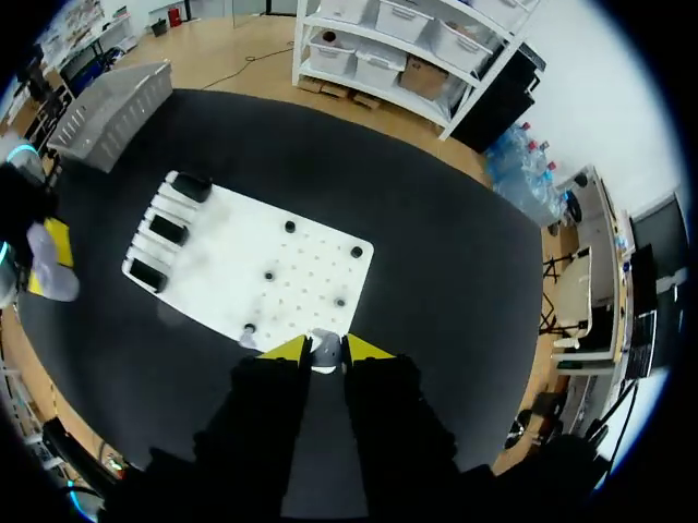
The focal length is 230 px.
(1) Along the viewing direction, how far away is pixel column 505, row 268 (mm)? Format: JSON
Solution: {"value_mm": 308}
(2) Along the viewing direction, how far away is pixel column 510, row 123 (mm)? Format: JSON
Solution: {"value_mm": 1045}
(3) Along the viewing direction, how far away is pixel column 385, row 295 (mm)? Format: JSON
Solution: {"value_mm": 263}
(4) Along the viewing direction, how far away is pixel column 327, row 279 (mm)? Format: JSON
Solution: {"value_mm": 252}
